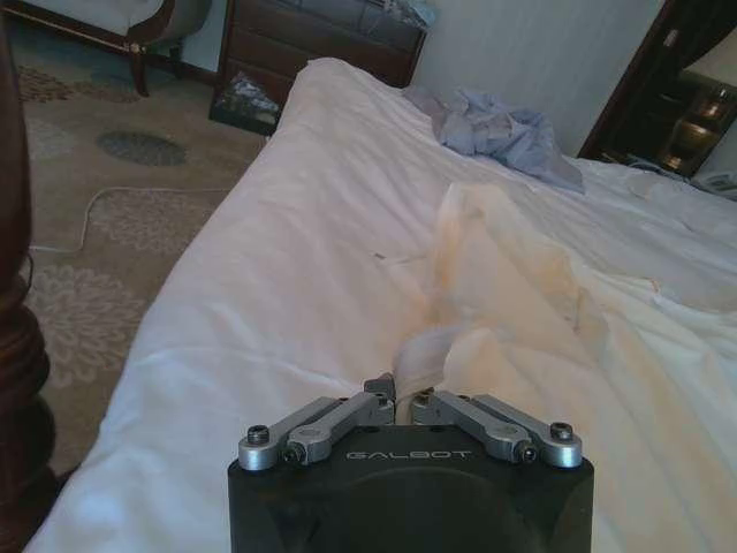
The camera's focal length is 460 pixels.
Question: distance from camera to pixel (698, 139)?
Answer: About 224.9 cm.

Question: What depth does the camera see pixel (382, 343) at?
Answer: About 32.3 cm.

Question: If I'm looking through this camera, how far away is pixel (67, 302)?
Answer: About 108.1 cm.

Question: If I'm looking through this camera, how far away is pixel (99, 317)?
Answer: About 107.5 cm.

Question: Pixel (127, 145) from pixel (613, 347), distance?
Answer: About 206.4 cm.

